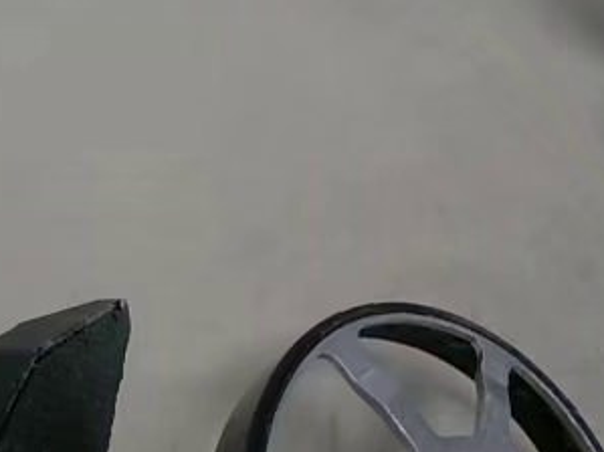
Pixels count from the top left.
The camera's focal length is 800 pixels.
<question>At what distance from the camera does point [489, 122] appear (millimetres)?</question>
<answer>227 mm</answer>
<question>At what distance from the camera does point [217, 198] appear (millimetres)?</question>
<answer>170 mm</answer>
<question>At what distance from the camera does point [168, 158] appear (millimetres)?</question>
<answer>175 mm</answer>
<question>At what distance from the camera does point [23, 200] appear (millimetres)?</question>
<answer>156 mm</answer>
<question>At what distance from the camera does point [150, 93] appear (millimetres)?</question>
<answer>189 mm</answer>
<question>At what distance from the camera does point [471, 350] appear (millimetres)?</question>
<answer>128 mm</answer>
